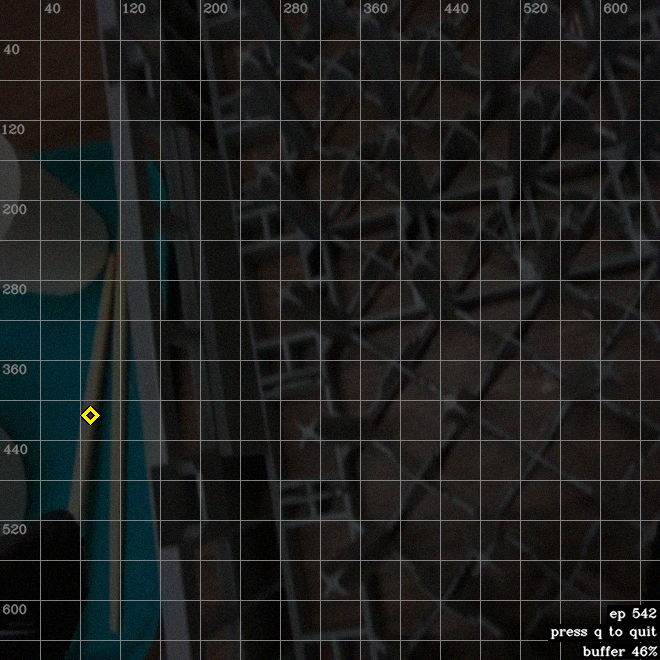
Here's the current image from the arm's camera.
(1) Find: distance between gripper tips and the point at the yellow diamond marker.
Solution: Right now, the point at the yellow diamond marker is 10.9 in from the gripper tips.
